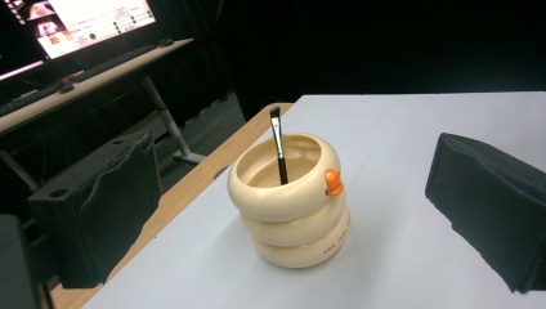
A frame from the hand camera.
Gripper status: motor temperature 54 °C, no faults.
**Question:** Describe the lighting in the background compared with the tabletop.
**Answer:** Dark background, brighter tabletop

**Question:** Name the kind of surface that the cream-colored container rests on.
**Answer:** A white tabletop

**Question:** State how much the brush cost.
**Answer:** I can't tell the brush's price from a photo.

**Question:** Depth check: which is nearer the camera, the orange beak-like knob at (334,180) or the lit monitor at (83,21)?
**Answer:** orange beak-like knob

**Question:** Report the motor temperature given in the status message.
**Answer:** The motor temperature is 54 °C.

